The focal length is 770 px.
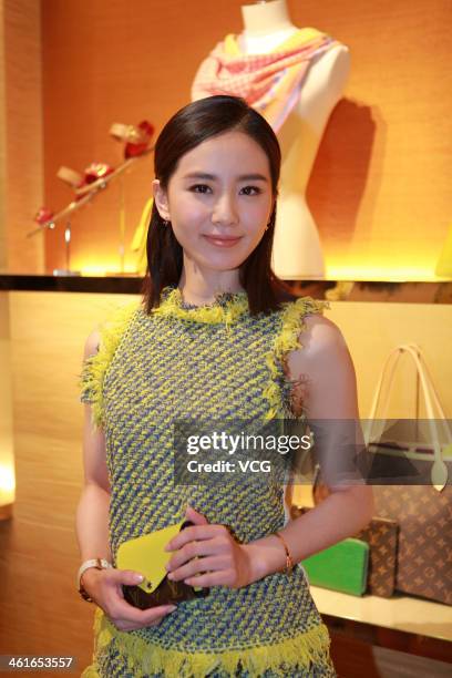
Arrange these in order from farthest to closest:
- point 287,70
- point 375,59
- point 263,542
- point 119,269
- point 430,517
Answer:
point 119,269, point 375,59, point 287,70, point 430,517, point 263,542

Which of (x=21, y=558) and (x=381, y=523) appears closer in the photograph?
(x=381, y=523)

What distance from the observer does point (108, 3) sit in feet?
7.38

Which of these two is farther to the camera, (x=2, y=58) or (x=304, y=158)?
(x=2, y=58)

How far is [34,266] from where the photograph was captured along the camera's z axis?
2.34 metres

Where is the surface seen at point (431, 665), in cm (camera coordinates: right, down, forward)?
(42, 67, 158)

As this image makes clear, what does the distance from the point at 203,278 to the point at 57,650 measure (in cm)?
131

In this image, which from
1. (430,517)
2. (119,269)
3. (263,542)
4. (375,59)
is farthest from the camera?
(119,269)

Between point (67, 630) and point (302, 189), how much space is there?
1.21 metres

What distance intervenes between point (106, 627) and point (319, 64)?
1.12 m

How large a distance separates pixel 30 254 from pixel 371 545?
1434mm

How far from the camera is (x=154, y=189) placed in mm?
990

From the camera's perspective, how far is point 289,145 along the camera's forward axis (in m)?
1.59

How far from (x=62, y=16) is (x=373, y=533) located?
5.93ft

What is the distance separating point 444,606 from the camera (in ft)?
4.14

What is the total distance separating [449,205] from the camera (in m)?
1.71

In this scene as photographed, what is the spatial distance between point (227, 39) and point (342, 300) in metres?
0.71

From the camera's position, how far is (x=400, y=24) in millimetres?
1757

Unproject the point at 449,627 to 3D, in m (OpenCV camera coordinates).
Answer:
(0.35, 0.46, 1.22)

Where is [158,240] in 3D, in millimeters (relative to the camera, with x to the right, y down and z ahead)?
(-91, -133, 1050)

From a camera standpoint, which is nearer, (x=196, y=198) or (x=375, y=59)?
(x=196, y=198)

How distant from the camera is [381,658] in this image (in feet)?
5.48

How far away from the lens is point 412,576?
1286 millimetres
